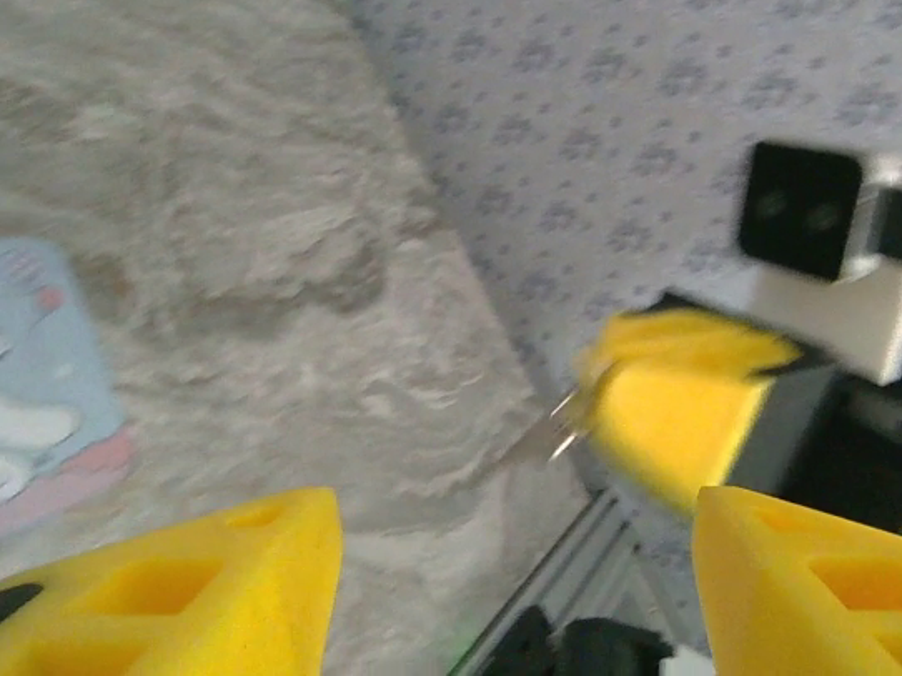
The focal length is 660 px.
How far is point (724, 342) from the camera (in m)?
0.178
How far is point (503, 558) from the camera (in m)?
0.581
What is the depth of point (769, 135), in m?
0.638
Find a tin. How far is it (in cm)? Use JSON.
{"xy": [25, 360], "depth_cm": 29.1}
